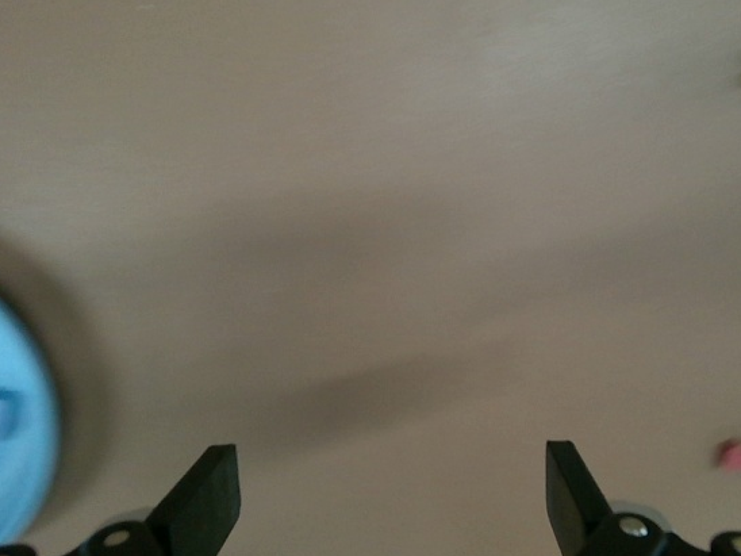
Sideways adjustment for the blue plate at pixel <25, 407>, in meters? 0.201 m left
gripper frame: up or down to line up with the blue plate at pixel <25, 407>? down
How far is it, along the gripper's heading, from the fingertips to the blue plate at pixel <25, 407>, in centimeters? about 11.0 cm
